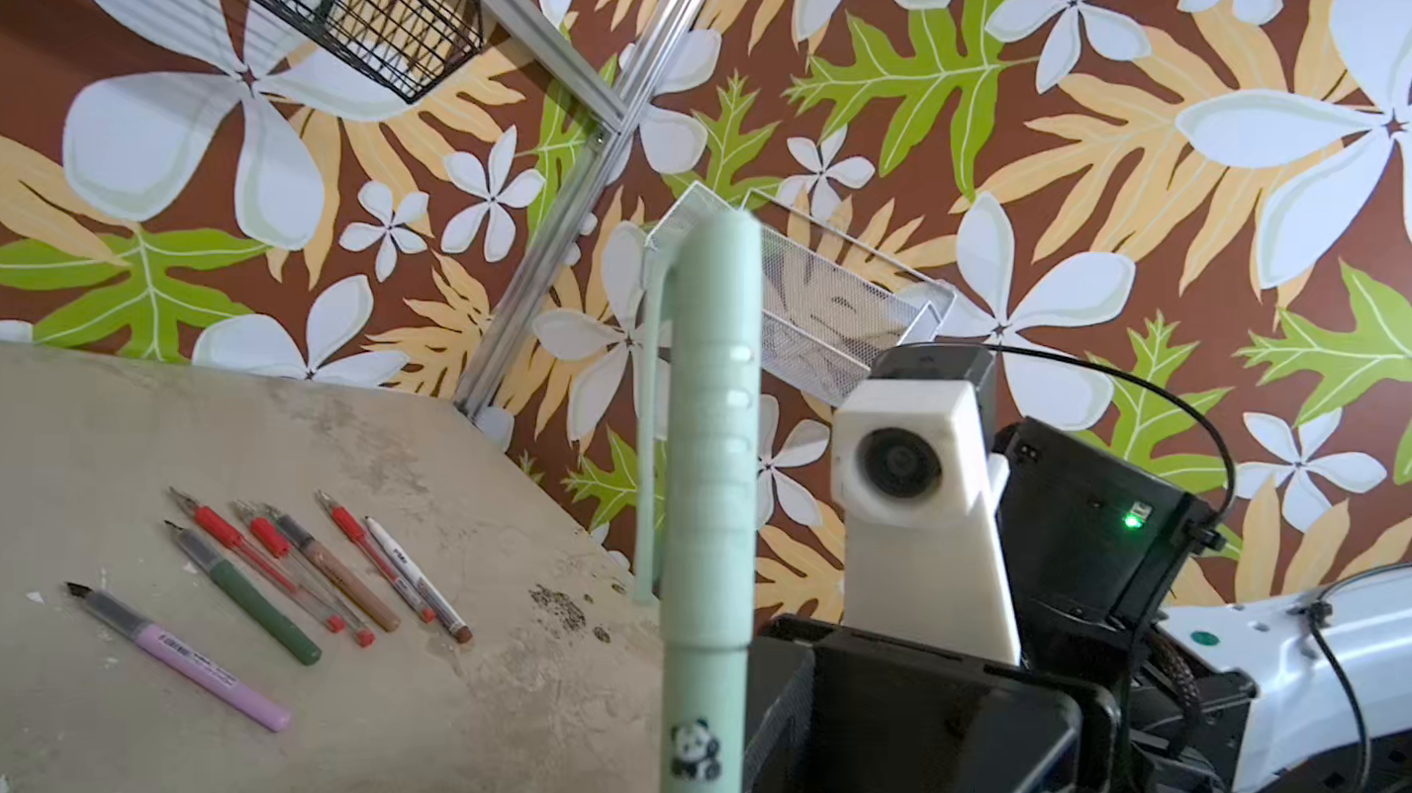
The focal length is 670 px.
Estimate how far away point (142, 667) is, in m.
0.320
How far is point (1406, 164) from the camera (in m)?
0.528
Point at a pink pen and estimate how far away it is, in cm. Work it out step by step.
Pixel: (154, 640)
Opposite edges: (67, 582), (286, 726)
Apparent size = √((286 − 67)² + (726 − 582)²) = 262 px
Real size ≈ 12.4 cm
Depth = focal length × real size / apparent size = 670 × 12.4 / 262 = 31.7 cm
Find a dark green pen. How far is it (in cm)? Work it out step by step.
Pixel: (207, 557)
Opposite edges: (172, 522), (315, 663)
Apparent size = √((315 − 172)² + (663 − 522)²) = 201 px
Real size ≈ 12.1 cm
Depth = focal length × real size / apparent size = 670 × 12.1 / 201 = 40.3 cm
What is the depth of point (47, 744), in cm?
27.0
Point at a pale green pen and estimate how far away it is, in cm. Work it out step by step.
Pixel: (714, 277)
Opposite edges: (664, 645), (747, 647)
Apparent size = √((747 − 664)² + (647 − 645)²) = 83 px
Real size ≈ 1.1 cm
Depth = focal length × real size / apparent size = 670 × 1.1 / 83 = 8.9 cm
